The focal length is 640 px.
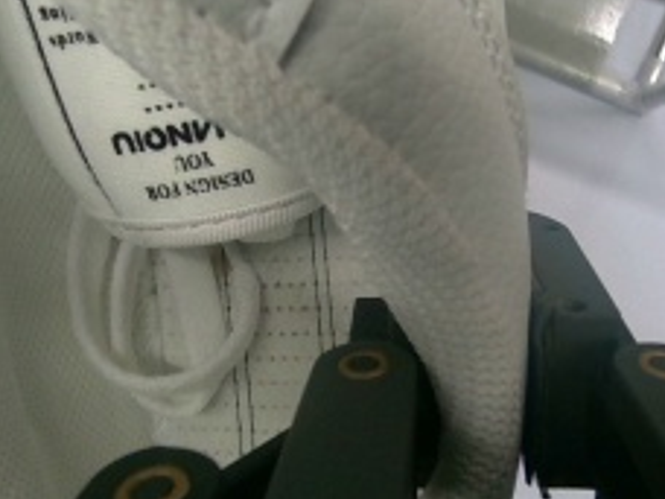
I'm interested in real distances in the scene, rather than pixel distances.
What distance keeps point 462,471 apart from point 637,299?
29.1cm

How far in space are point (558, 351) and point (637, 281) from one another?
11.38 inches

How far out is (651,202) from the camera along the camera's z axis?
1.047 feet

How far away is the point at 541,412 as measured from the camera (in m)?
0.076

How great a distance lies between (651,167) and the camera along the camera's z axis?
0.316 metres

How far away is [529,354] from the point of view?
0.078 m

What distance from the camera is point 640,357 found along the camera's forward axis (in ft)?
0.226

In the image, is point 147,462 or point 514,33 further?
point 514,33

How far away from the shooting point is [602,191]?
0.325 metres

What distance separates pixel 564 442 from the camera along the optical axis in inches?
3.00

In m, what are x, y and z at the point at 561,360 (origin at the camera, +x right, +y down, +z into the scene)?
(0.028, 0.013, 0.074)

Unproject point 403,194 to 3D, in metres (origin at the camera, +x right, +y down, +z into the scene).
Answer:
(0.008, -0.006, 0.067)

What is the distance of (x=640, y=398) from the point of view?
6.3cm

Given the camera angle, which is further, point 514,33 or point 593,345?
point 514,33
